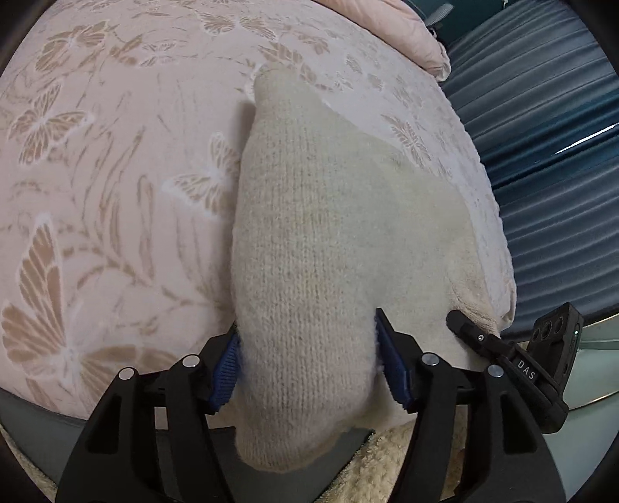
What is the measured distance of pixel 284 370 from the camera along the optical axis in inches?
3.63

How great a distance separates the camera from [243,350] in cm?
10.0

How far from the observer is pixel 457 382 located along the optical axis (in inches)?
2.55

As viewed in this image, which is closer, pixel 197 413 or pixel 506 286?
pixel 197 413

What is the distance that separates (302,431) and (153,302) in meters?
0.11

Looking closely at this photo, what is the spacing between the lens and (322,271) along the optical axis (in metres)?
0.11

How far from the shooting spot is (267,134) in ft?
0.44

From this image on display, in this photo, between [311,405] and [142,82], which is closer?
[311,405]

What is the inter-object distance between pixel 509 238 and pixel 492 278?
2.980ft

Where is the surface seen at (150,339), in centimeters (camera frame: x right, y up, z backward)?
(-9.5, -5.3, -11.2)

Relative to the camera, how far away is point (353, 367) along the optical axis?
0.10m

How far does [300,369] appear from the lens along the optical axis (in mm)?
92

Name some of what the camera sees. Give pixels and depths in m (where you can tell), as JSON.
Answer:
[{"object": "cream knitted garment", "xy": [310, 240], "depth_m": 0.114}, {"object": "pink butterfly-patterned bedspread", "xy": [97, 185]}]

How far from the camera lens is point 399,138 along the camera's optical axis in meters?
0.37

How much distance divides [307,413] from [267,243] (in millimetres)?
81

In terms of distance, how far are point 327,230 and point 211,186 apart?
0.320ft

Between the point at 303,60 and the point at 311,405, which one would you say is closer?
the point at 311,405

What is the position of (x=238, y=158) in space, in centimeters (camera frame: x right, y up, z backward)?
(-5.8, 7.6, -17.9)
